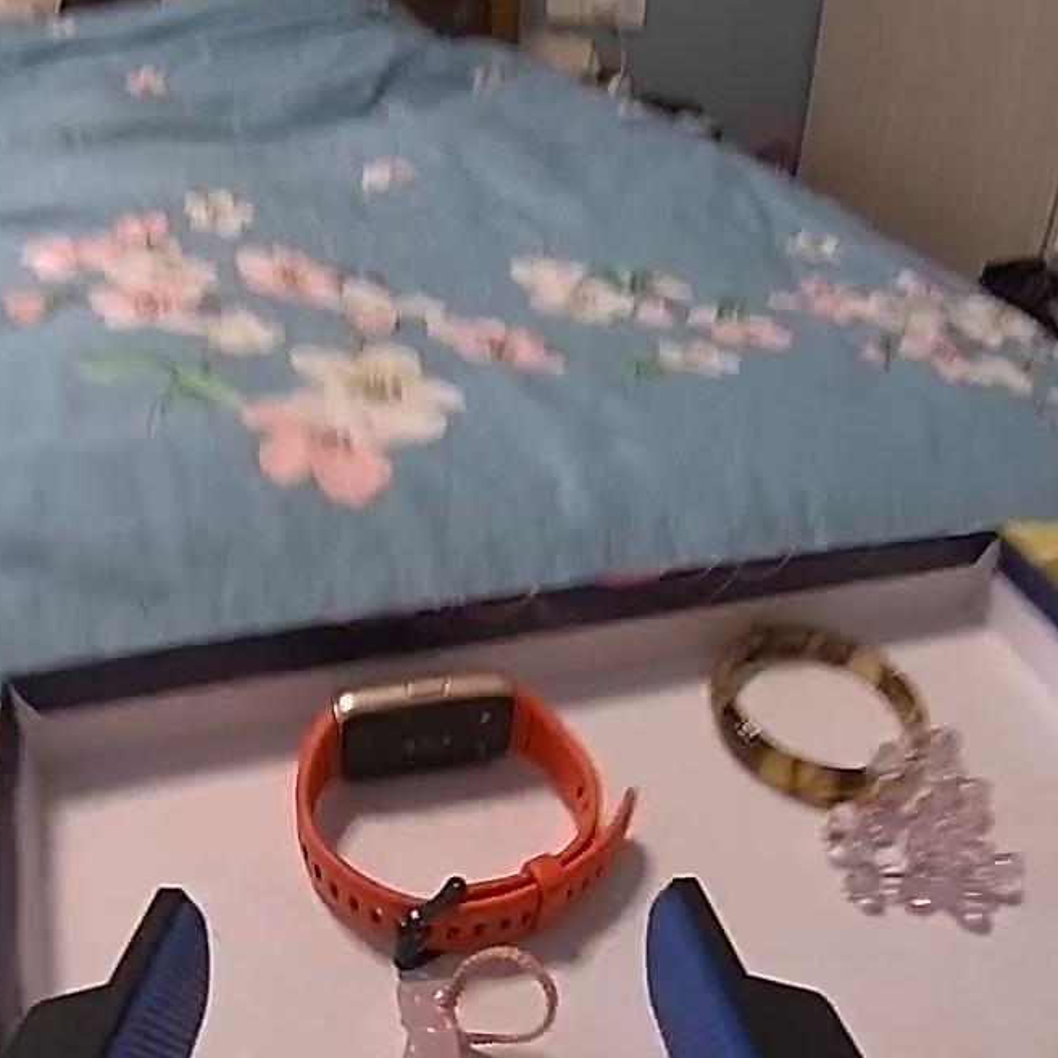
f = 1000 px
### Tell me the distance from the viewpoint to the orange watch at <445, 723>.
Estimated at 219 mm.

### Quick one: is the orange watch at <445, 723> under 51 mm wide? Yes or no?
No

